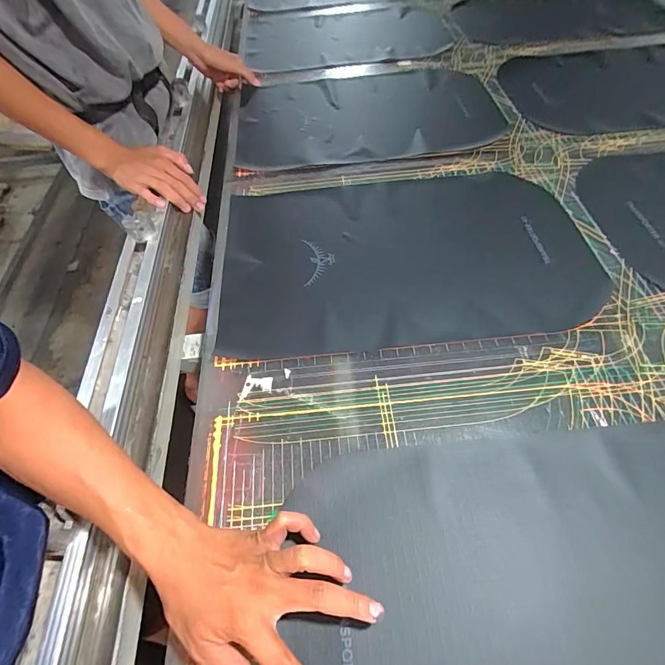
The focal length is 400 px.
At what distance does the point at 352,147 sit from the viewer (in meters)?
0.739

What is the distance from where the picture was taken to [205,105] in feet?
2.961

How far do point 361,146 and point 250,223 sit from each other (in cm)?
27.6

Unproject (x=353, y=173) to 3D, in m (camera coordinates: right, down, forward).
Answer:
(0.036, -0.277, 0.695)

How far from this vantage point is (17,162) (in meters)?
2.036

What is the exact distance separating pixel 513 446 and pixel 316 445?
0.662ft

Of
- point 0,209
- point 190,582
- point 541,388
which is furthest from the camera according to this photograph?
point 0,209

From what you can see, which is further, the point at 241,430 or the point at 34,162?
the point at 34,162

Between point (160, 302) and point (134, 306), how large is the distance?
3.5 cm

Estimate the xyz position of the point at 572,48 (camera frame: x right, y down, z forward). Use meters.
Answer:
(0.544, -0.643, 0.907)

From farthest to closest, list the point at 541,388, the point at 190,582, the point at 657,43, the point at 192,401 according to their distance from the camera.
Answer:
1. the point at 192,401
2. the point at 657,43
3. the point at 541,388
4. the point at 190,582

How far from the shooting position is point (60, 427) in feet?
1.083

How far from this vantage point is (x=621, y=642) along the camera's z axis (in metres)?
0.324

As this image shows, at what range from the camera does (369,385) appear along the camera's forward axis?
46.0 cm

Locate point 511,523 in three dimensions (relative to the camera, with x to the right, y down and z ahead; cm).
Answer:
(16.7, 17.8, 37.4)

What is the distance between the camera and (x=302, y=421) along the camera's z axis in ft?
1.442

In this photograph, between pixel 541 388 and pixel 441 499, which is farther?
pixel 541 388

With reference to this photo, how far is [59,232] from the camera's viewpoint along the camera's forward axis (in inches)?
70.07

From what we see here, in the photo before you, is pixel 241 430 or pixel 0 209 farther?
pixel 0 209

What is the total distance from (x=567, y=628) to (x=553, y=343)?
0.282 meters

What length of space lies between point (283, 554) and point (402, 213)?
19.74 inches

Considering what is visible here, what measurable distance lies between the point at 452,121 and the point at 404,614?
0.818 meters

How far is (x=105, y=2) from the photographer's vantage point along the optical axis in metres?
0.587
